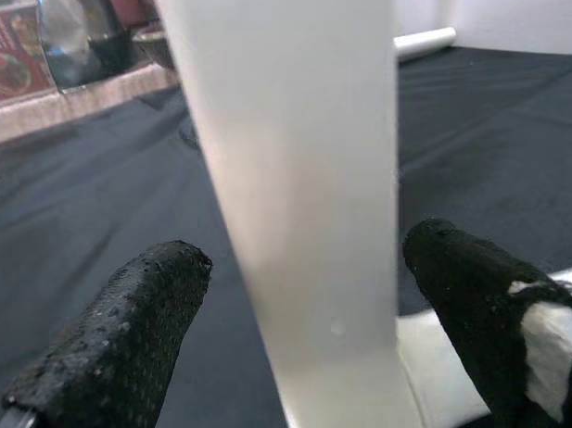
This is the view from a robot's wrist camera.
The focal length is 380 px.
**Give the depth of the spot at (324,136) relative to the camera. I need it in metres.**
~0.075 metres

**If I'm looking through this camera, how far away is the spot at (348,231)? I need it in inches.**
~3.3 inches

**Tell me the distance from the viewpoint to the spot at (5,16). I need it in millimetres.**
~816 millimetres

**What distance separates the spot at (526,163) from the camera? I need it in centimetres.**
~26.7 centimetres

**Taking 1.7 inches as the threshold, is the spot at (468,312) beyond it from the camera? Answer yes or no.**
Yes

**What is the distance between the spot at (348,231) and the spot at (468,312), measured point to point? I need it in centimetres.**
~2.9 centimetres

